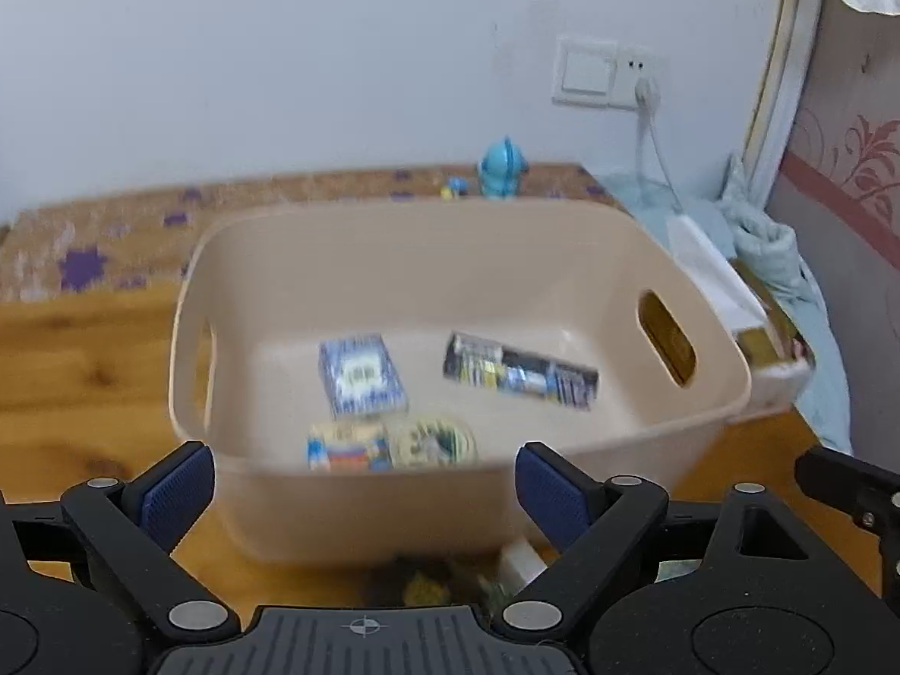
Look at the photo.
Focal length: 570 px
**Question:** Consider two statements: the barcode is to the right of the blue-and-white patterned packet @ (362, 378), and the barcode is to the left of the blue-and-white patterned packet @ (362, 378). Which statement holds, the first claim or the second claim?
**Answer:** The first claim

**Question:** Which side of the barcode, left or right in the image, would need padding to protect it from a sideways knock against the blue-and-white patterned packet @ (362, 378)?
**Answer:** Left

